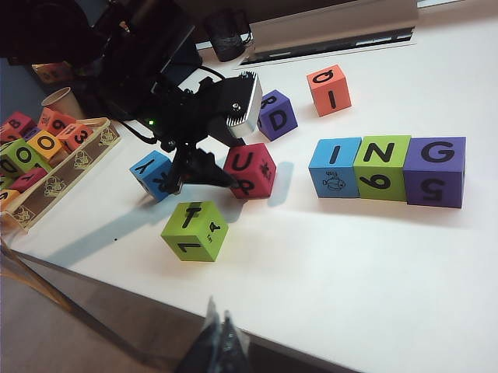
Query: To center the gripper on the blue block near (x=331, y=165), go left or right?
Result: Right
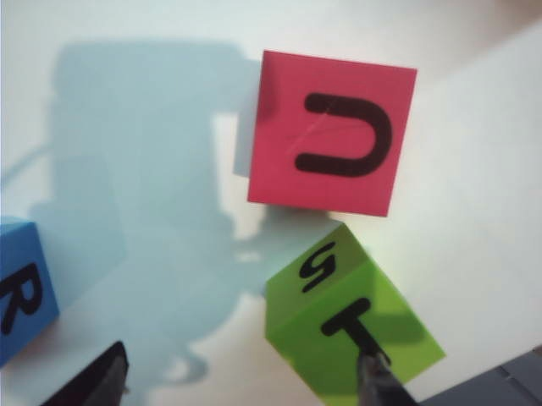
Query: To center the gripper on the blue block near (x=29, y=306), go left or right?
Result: Left
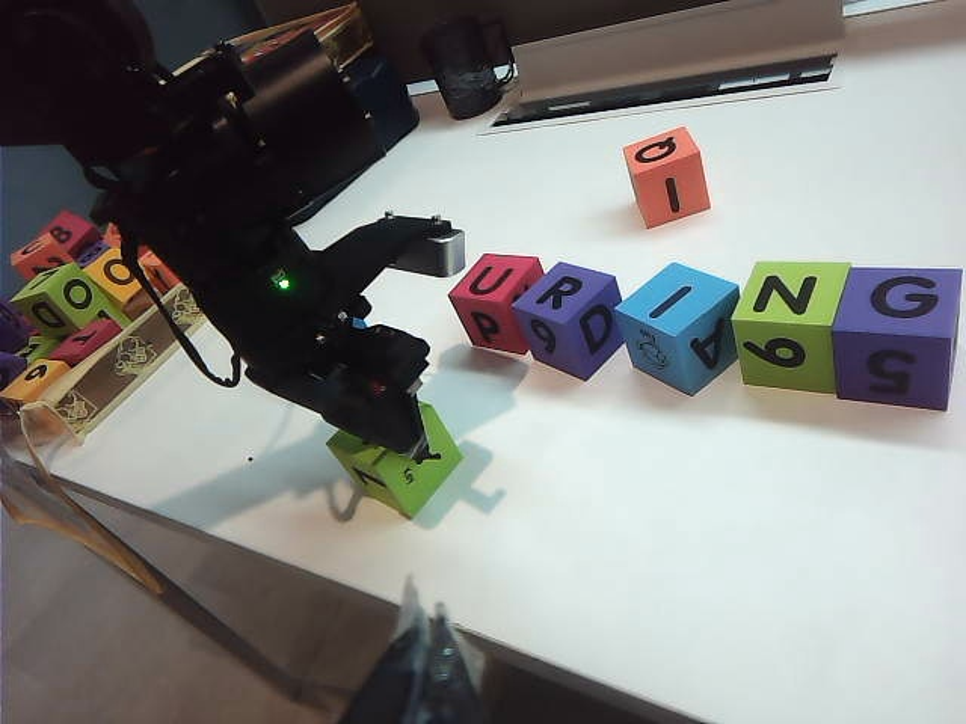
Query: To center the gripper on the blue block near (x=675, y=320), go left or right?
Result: Right
